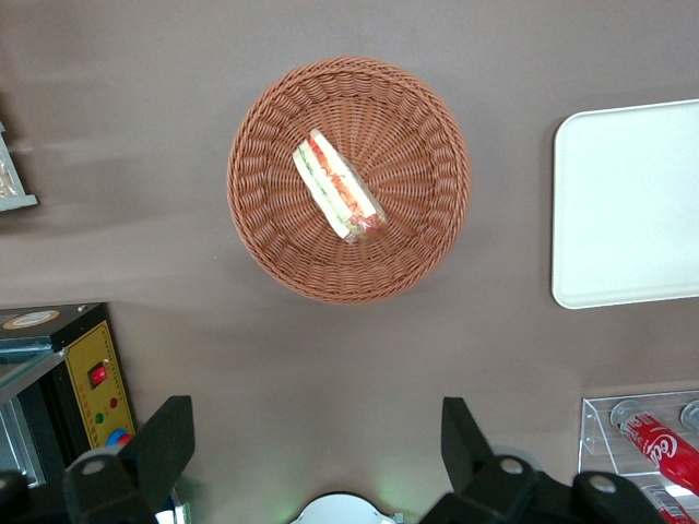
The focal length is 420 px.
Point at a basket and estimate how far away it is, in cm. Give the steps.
Pixel: (262, 209)
Edge pixels: (348, 57), (348, 302)
Size in pixels = 302 − 57 = 245 px
Actual size ≈ 29.1 cm
Depth = focal length × actual size / size in pixels = 420 × 29.1 / 245 = 49.9 cm
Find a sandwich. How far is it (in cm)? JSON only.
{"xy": [338, 189], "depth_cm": 46.7}
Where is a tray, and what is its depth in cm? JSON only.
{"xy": [627, 202], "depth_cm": 56.6}
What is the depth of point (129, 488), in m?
0.096
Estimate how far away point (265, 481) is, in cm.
69.2
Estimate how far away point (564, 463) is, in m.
0.681
